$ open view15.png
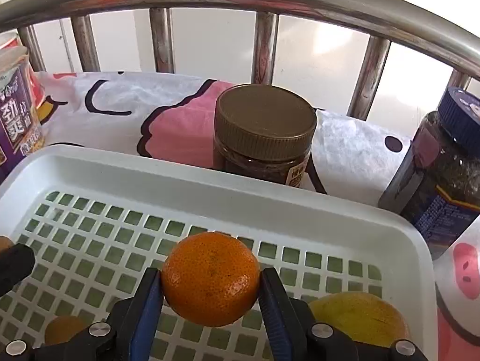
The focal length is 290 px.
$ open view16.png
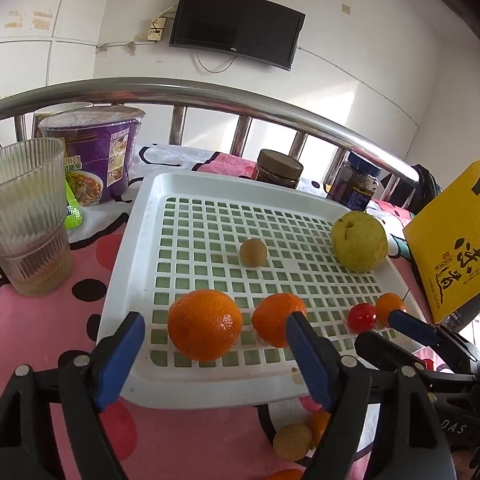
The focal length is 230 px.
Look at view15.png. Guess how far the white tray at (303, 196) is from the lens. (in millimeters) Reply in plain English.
Its depth is about 173mm.
